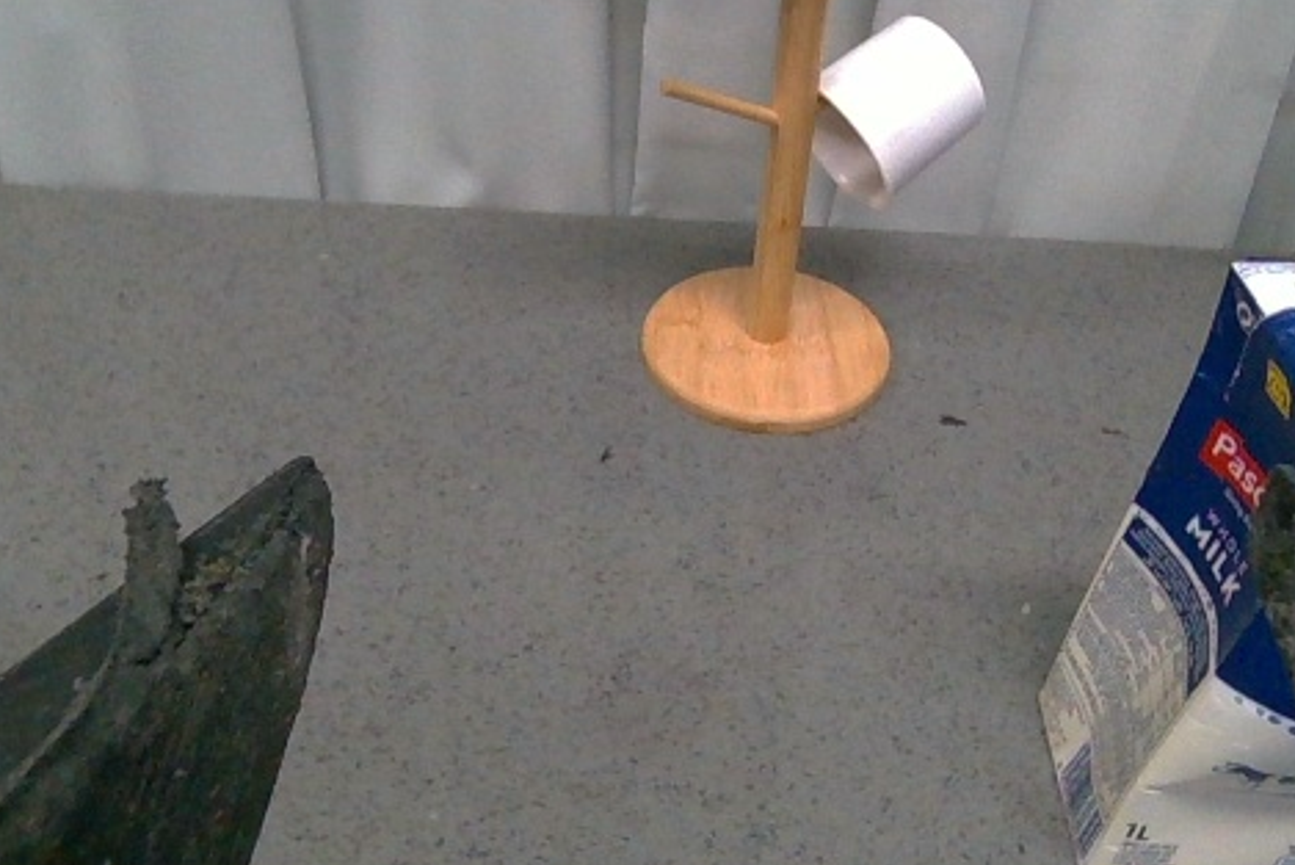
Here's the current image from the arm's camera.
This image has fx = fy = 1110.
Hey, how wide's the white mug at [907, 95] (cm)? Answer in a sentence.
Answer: The real-world width of the white mug at [907, 95] is close to 8.7 cm.
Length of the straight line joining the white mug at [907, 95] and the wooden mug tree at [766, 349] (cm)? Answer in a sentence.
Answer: A straight line from the white mug at [907, 95] to the wooden mug tree at [766, 349] would be 14.8 cm long.
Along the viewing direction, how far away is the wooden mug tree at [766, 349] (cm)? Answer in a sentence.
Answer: In this image, the depth of the wooden mug tree at [766, 349] is roughly 56.4 cm.
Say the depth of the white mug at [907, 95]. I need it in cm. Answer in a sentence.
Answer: The white mug at [907, 95] lies at roughly 49.6 cm from the camera.
